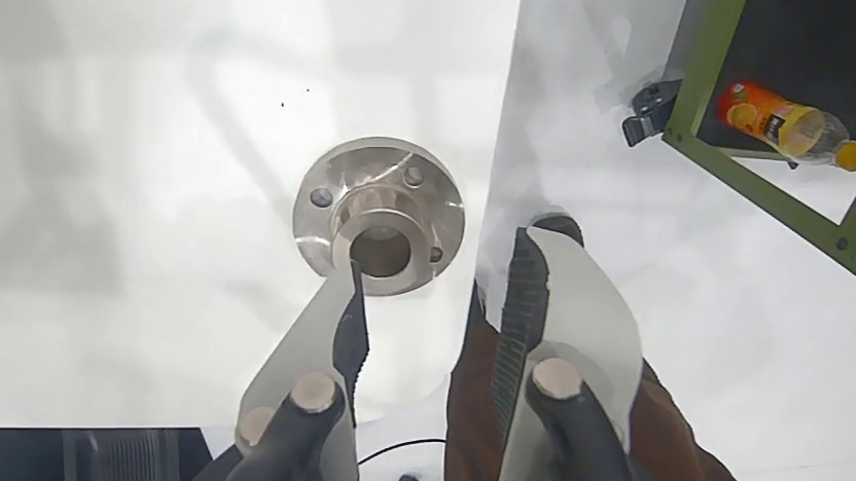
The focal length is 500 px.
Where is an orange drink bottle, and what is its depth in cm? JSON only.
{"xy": [786, 126], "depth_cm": 57.4}
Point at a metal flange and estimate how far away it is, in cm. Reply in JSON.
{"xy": [379, 221], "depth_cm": 14.4}
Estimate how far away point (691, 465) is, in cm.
50.9
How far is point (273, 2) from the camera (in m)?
0.127
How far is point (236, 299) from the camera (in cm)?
17.7
